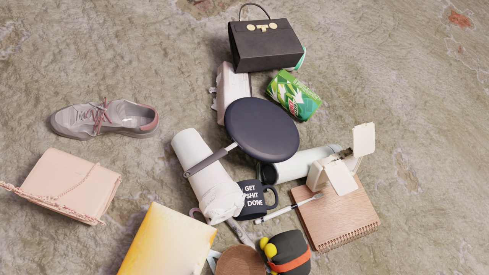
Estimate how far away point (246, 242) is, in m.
0.776
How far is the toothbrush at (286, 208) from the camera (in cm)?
84.0
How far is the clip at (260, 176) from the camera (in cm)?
86.9
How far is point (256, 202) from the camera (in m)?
0.771
